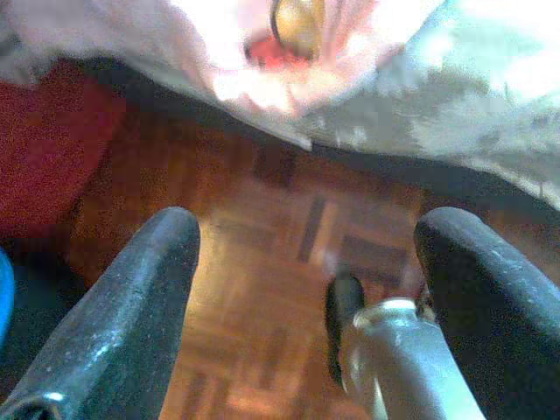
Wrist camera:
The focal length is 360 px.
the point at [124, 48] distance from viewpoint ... 284 mm.
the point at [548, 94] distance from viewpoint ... 241 mm.
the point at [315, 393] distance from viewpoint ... 645 mm.
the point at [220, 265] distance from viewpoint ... 654 mm.
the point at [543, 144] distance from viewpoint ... 294 mm.
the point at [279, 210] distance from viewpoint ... 656 mm.
